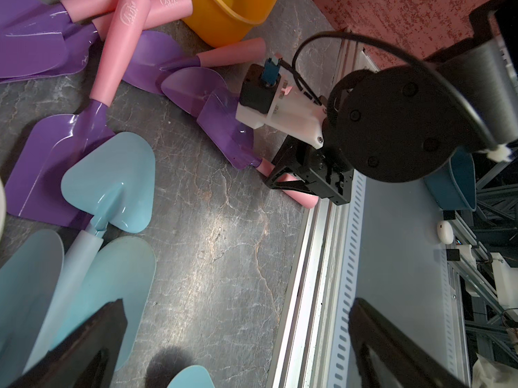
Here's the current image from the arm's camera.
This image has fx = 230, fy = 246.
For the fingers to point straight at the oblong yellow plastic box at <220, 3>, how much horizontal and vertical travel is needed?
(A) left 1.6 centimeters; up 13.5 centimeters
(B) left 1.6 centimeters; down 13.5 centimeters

A

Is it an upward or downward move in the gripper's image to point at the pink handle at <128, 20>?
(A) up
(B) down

A

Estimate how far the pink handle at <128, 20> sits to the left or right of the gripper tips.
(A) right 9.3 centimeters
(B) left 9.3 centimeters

B

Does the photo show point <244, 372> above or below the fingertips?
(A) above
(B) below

B

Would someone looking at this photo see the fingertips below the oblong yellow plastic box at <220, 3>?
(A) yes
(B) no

A

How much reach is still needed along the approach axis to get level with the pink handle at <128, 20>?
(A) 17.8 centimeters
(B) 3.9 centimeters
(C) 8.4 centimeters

A

